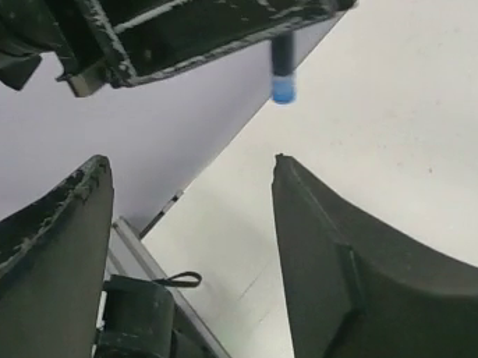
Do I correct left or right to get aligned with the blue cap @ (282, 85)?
right
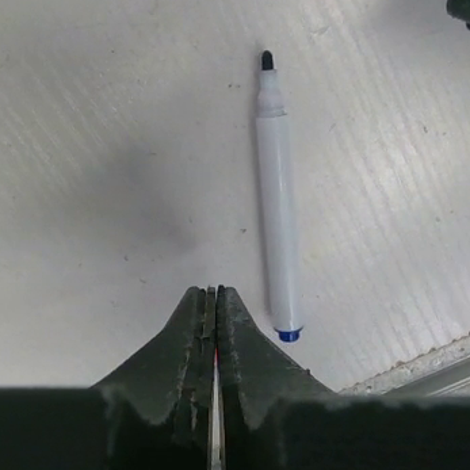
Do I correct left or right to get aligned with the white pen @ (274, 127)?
right
